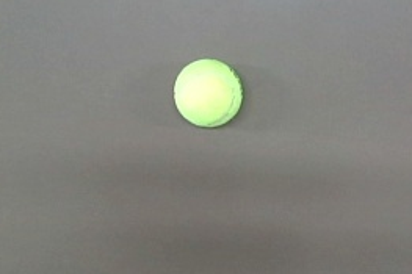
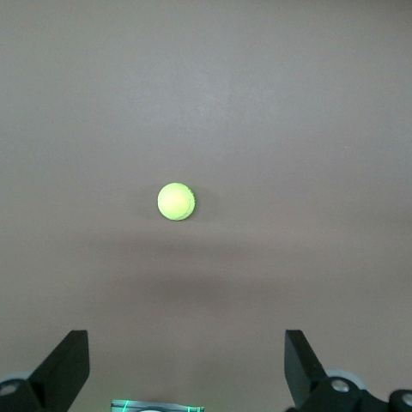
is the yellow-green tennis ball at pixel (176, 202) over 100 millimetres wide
No.
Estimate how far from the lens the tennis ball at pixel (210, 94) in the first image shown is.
~567 millimetres.
